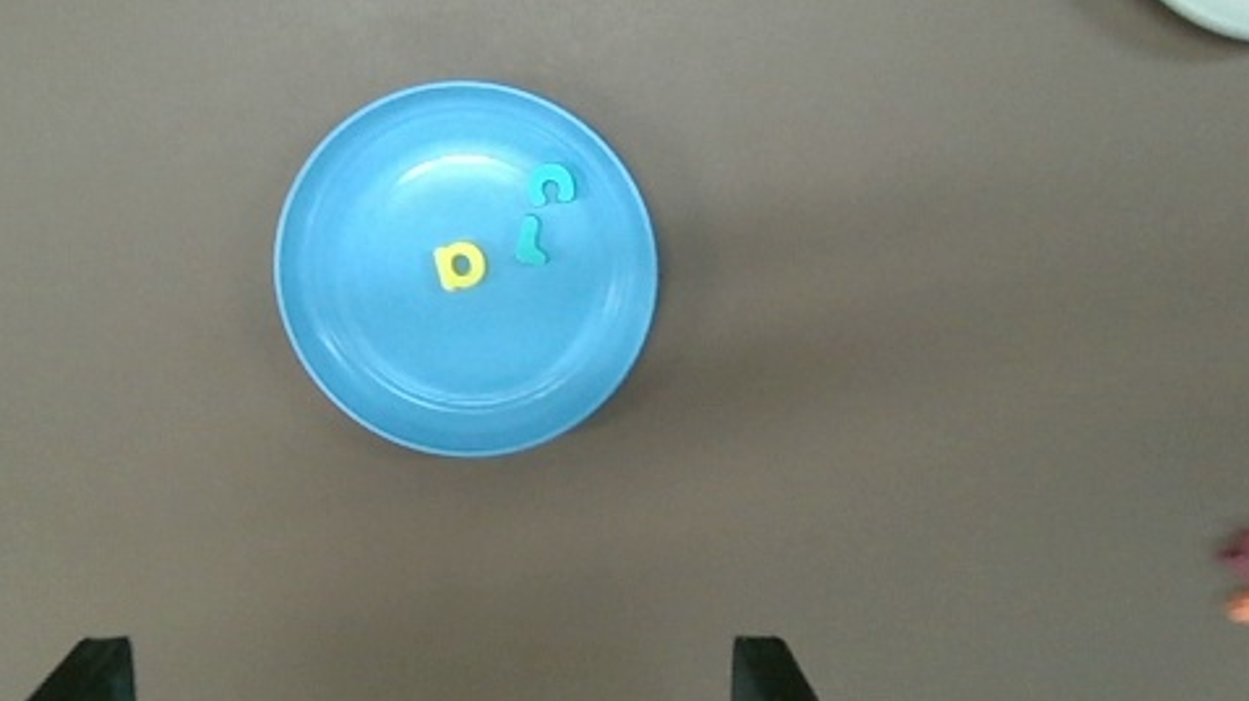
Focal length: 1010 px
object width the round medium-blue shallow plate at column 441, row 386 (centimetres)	19.9
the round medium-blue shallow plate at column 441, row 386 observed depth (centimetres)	55.2
